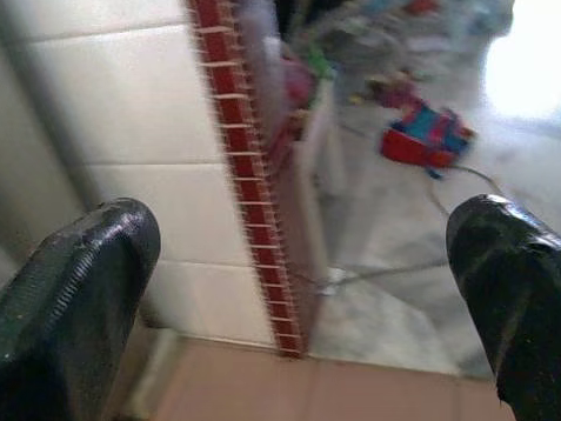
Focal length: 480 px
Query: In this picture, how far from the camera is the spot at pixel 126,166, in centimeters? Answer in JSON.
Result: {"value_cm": 83.1}
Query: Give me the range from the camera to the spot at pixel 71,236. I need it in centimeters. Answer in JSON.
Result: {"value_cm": 7.6}
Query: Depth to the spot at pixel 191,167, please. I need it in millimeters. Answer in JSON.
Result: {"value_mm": 789}
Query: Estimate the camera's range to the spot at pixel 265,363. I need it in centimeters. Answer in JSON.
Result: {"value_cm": 98.1}
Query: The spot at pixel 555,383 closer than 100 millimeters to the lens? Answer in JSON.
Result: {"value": true}
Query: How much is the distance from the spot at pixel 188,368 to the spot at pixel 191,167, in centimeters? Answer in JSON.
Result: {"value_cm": 45.2}
